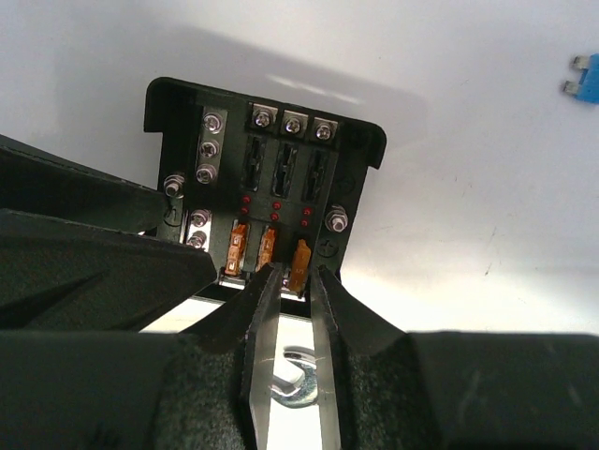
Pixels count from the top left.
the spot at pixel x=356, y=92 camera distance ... 15.7 cm
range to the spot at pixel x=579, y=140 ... 16.3 cm
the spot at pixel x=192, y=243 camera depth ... 15.3 cm
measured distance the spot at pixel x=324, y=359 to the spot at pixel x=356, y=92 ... 11.1 cm
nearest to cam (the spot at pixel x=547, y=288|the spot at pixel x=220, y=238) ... the spot at pixel x=220, y=238
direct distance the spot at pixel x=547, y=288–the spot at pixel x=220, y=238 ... 16.6 cm
